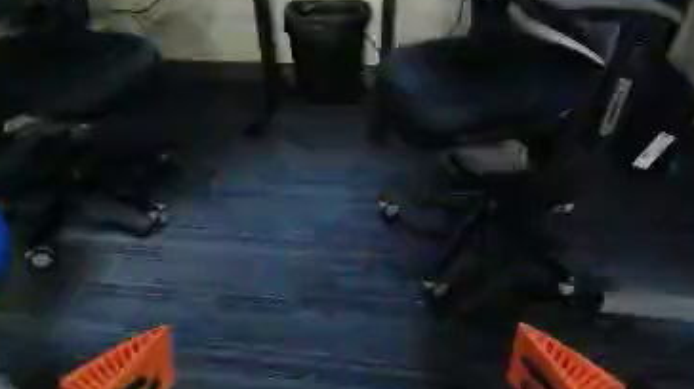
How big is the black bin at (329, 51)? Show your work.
Actual size ≈ 30.9 cm
Opposite edges: (292, 51), (363, 51)
Size in pixels = 363 - 292 = 71 px
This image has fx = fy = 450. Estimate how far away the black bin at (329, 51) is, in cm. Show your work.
Depth = focal length · actual size / size in pixels = 450 · 30.9 / 71 = 195.8 cm
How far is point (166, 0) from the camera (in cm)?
216.0
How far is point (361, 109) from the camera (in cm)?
207.0
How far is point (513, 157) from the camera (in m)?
1.081
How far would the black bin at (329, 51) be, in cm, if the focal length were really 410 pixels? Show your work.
Depth = focal length · actual size / size in pixels = 410 · 30.9 / 71 = 178.4 cm
